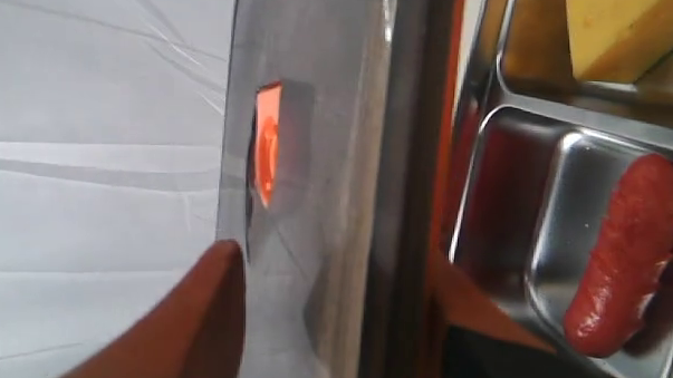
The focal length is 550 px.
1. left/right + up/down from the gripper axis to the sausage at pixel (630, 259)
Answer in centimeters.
right 13.1 centimeters and down 5.9 centimeters
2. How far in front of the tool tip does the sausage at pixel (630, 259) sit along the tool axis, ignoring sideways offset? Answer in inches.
about 3.9 inches
